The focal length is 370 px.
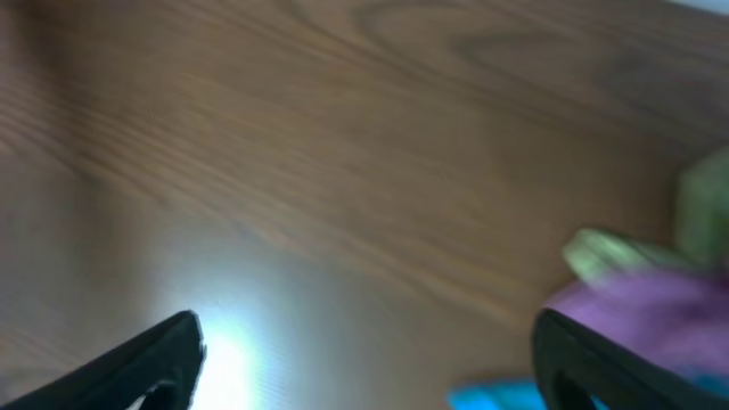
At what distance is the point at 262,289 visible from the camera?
35.5 cm

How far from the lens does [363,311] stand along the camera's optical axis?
350 millimetres

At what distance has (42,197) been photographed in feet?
1.225

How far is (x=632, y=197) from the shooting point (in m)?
0.348

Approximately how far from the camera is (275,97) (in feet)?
1.219

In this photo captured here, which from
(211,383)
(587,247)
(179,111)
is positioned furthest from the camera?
(179,111)

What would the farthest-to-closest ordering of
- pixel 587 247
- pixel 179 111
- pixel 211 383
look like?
pixel 179 111
pixel 211 383
pixel 587 247

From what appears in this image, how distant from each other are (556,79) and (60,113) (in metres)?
0.505

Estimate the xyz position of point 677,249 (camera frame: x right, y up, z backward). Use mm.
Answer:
(295, -44, -341)

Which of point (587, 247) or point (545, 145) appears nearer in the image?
point (587, 247)

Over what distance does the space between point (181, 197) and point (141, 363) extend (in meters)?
0.328

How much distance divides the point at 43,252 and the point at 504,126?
0.476 m

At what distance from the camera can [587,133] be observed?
355mm

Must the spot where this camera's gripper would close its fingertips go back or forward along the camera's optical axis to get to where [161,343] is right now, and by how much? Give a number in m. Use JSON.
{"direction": "back", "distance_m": 0.018}

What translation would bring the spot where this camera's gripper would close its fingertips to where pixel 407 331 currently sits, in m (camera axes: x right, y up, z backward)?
(0.044, -0.086, -0.252)

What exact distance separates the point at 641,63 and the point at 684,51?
1.64 inches

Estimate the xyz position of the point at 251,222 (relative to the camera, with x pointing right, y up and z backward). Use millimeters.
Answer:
(-107, -19, -362)

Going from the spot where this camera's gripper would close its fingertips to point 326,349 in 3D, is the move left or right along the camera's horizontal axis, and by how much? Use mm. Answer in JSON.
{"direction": "left", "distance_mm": 33}

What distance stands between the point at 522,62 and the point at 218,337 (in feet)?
1.316

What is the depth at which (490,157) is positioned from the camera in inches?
14.06

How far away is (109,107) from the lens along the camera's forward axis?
37.8 cm

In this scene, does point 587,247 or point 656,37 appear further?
point 656,37

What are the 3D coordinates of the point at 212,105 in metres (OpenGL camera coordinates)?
(-0.151, 0.099, -0.374)

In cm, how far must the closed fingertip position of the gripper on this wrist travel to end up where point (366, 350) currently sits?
27.2

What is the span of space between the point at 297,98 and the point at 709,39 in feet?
1.333

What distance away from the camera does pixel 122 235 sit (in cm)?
36.7
